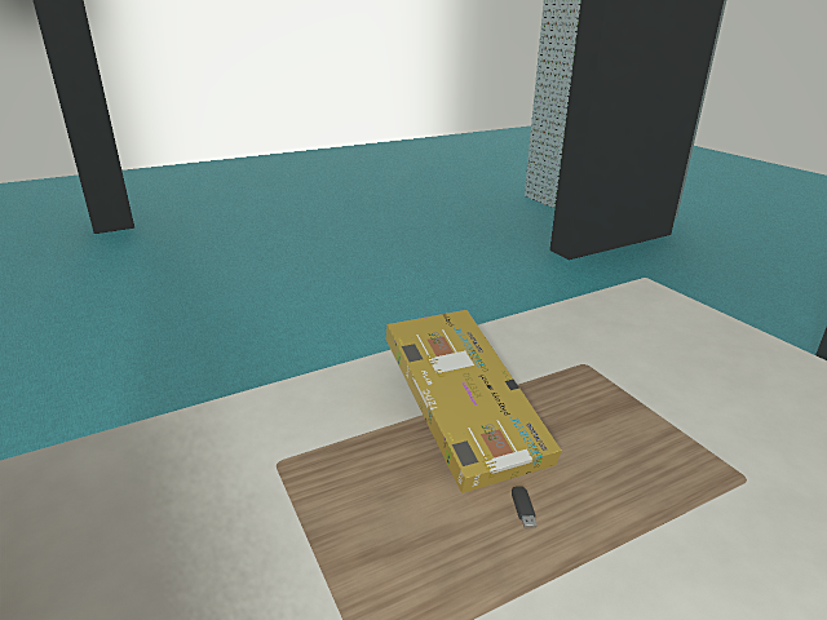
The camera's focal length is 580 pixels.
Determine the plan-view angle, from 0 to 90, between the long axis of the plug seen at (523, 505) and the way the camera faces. 5°
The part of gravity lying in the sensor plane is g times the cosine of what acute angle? 28°
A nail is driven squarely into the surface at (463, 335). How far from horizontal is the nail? 77°
